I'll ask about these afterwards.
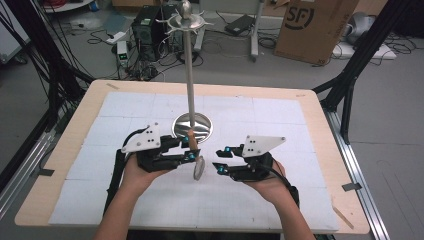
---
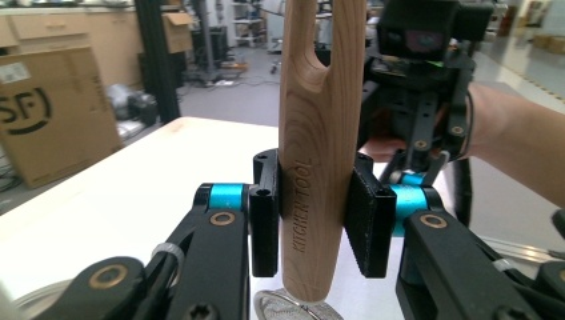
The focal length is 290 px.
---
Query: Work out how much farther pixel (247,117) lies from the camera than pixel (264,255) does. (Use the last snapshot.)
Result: 7.9 feet
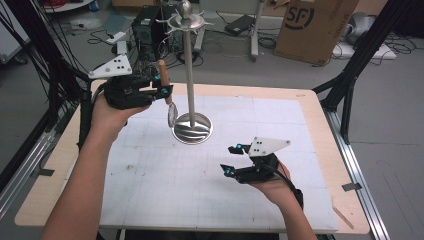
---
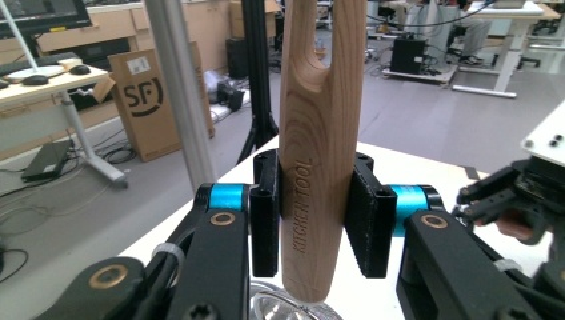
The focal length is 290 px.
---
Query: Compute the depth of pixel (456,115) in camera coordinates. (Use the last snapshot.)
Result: 7.7 feet
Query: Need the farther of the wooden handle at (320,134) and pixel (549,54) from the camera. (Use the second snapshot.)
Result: pixel (549,54)
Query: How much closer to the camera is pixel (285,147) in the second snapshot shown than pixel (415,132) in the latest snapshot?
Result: 6.7 feet
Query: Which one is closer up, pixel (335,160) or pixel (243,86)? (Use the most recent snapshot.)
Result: pixel (335,160)
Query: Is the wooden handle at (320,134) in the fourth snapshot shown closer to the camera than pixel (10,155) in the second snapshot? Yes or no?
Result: yes
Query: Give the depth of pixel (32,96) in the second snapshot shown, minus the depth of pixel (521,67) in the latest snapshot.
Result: -6.0 feet
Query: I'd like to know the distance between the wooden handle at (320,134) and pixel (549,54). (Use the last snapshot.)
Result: 14.4 feet
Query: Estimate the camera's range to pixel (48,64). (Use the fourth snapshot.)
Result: 4.7 feet
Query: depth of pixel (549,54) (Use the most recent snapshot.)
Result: 10.3 feet
